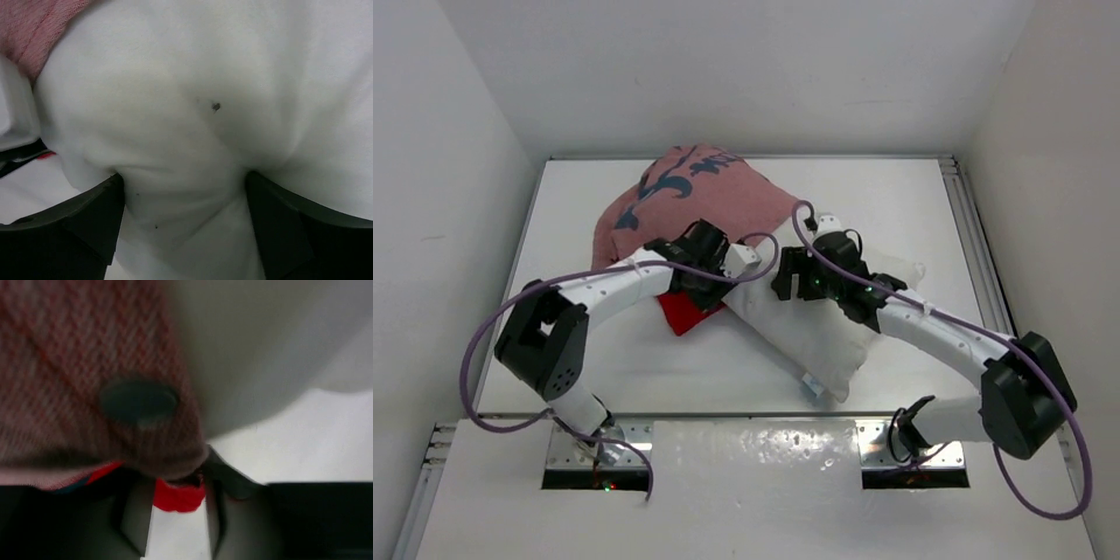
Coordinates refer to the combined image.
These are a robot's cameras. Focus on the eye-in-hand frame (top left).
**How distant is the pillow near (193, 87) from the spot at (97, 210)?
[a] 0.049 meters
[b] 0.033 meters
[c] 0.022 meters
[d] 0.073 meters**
d

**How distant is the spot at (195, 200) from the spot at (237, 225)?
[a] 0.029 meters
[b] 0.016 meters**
a

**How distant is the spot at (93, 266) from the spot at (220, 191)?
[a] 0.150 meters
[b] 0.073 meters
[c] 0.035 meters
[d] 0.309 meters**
b

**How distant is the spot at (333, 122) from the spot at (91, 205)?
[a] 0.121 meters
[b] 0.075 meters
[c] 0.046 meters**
a

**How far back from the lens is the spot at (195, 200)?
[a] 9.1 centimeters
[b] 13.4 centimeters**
b

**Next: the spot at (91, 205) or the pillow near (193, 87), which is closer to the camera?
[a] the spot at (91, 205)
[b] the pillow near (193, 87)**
a

